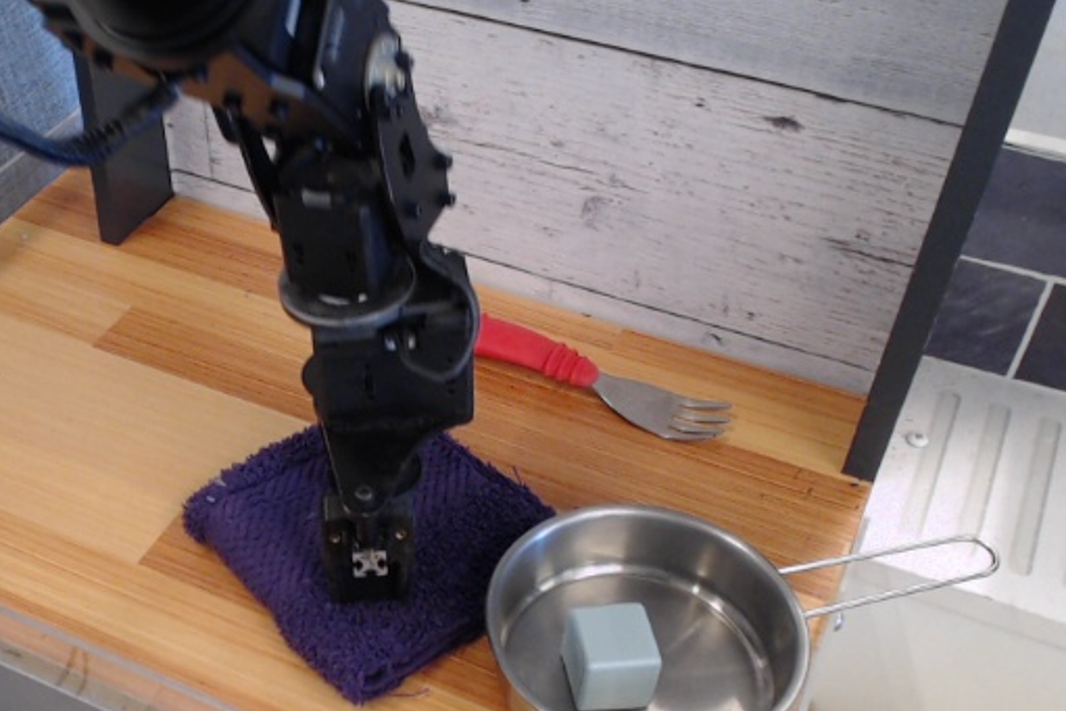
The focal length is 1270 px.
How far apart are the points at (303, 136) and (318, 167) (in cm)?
2.5
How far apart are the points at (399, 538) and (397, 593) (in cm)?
3.7
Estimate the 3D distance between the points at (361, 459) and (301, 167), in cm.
8.6
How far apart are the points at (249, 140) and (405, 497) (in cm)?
11.5
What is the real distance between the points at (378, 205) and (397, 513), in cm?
9.3
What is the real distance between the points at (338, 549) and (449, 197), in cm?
10.9
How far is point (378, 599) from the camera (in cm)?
41.4
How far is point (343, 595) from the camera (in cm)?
40.2
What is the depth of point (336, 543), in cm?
38.0
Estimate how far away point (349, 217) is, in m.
0.33
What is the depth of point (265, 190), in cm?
34.6
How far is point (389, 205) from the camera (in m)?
0.33
